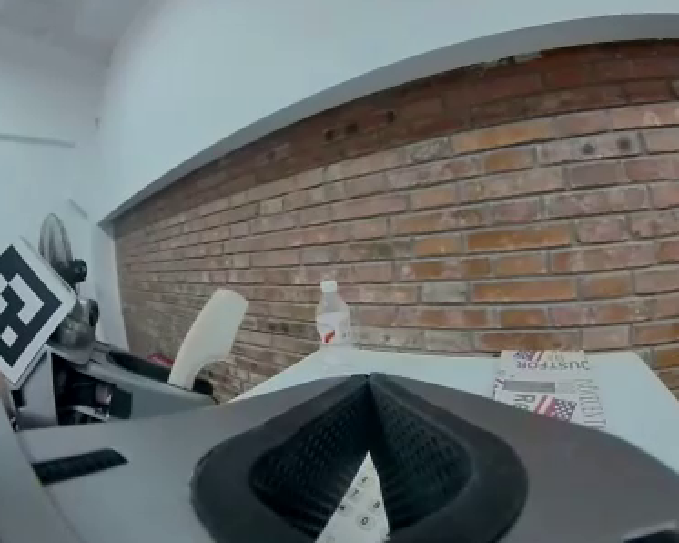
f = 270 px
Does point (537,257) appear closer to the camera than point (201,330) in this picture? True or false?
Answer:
False.
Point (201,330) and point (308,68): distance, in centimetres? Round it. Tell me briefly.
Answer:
As the crow flies, point (201,330) to point (308,68) is 68 centimetres.
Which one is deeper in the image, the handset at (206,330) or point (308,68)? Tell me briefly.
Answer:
For point (308,68) versus the handset at (206,330), the deeper object is point (308,68).
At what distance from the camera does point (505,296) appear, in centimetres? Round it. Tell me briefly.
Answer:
The camera is separated from point (505,296) by 56 centimetres.
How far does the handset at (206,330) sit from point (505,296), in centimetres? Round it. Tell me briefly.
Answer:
From point (505,296) to the handset at (206,330) it is 59 centimetres.
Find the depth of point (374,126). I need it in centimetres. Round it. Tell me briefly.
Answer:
Point (374,126) is at a depth of 67 centimetres.
